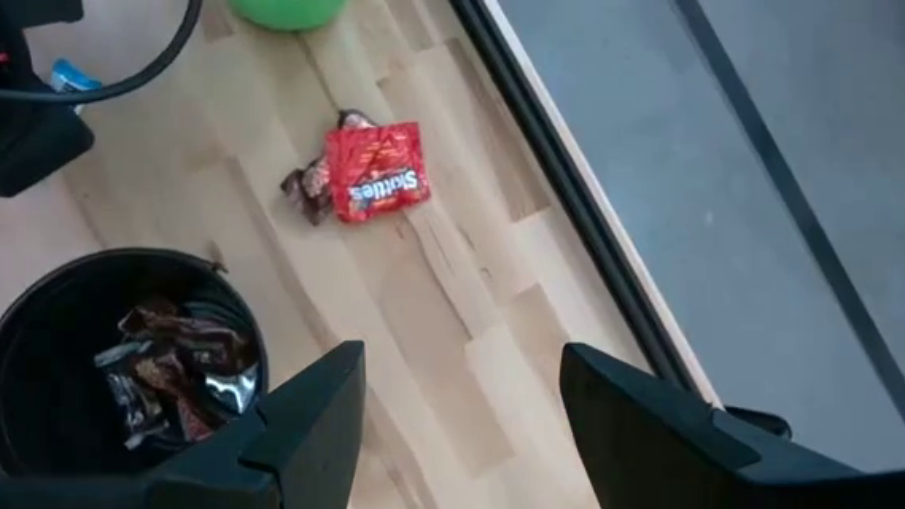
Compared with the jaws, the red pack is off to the left.
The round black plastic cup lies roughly 32 cm from the fingertips.
